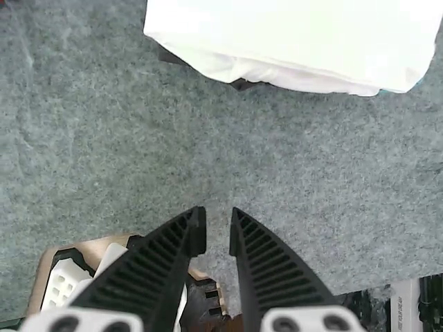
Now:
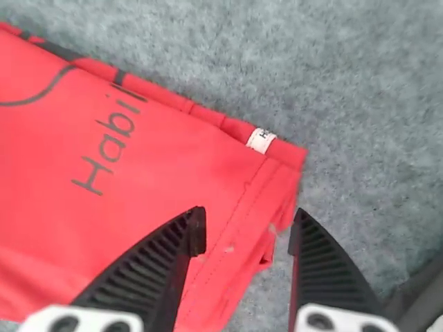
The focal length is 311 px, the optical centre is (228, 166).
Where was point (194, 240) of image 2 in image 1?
on the gripper
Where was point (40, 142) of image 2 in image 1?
out of view
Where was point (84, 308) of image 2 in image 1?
on the gripper
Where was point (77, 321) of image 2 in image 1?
on the gripper
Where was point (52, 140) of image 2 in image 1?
out of view
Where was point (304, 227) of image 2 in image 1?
on the gripper
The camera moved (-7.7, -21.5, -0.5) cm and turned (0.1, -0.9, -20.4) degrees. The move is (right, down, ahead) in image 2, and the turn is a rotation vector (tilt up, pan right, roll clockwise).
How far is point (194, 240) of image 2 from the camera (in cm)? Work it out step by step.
Same point in image 1: it moves with the camera, so can't triangulate
Estimated depth ≈ 12.0 cm
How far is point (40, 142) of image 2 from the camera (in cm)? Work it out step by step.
Same point in image 1: out of view, so can't triangulate
Estimated depth ≈ 15.3 cm
